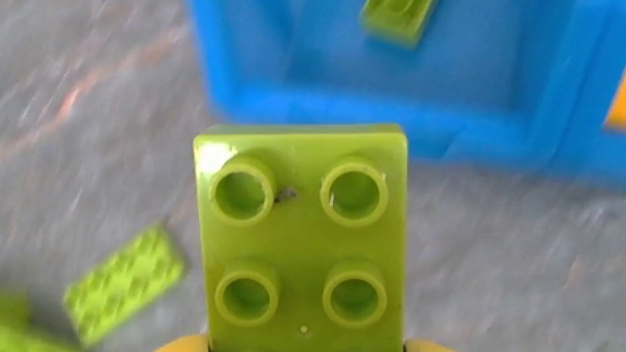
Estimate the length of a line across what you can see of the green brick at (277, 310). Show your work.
Real span ≈ 3.1 cm
Opposite edges: (208, 310), (402, 310)
Span in pixels = 402 - 208 = 194 px
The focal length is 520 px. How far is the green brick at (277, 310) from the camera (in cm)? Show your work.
Distance = focal length × real span / span in pixels = 520 × 3.1 / 194 = 8.3 cm
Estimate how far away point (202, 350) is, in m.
0.085
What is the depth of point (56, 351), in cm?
26.2
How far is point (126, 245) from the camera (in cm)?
29.0
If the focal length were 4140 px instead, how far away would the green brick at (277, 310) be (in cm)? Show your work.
Distance = focal length × real span / span in pixels = 4140 × 3.1 / 194 = 66.2 cm
